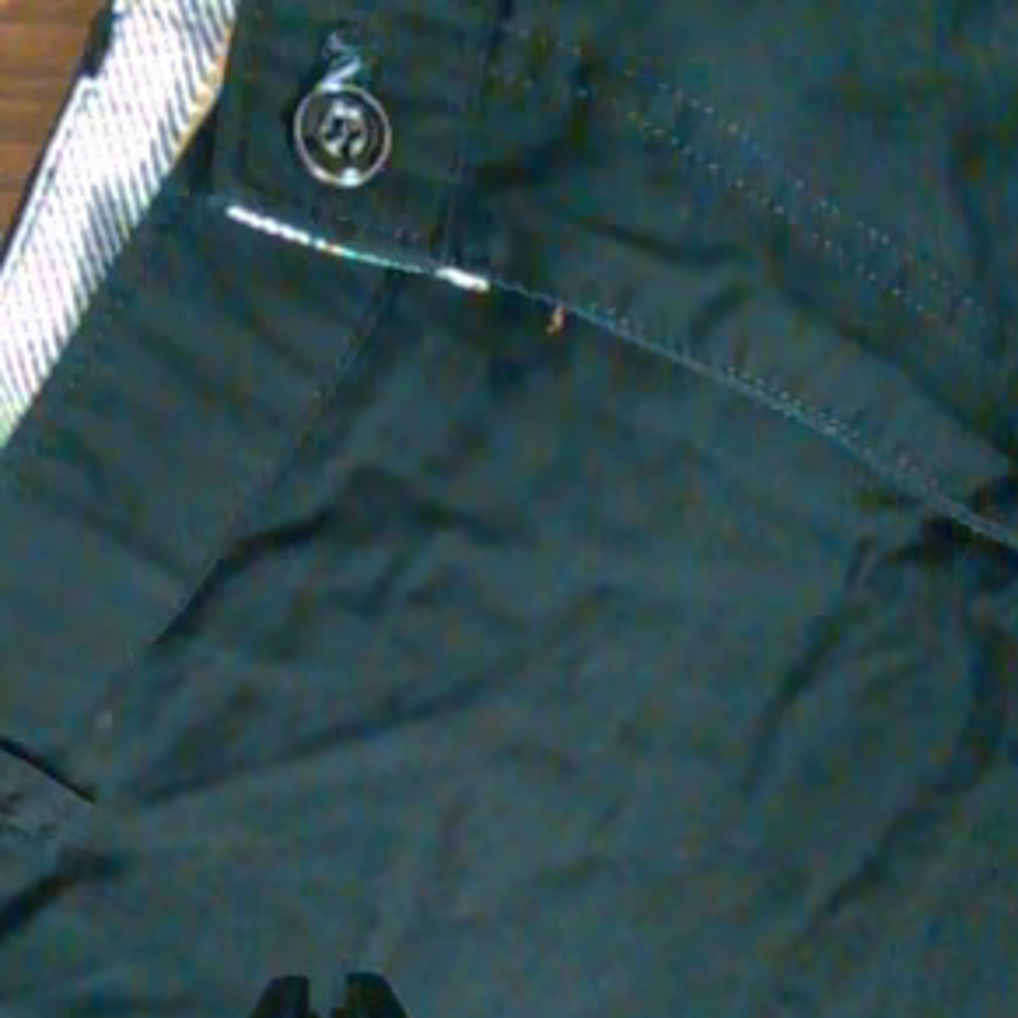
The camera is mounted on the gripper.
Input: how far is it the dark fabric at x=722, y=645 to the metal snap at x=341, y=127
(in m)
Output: Best guess: 0.12 metres.
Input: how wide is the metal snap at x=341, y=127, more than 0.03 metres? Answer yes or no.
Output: no
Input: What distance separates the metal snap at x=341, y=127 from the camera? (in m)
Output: About 0.18 metres from the camera.
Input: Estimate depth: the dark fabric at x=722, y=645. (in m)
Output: I'd say 0.22 metres.
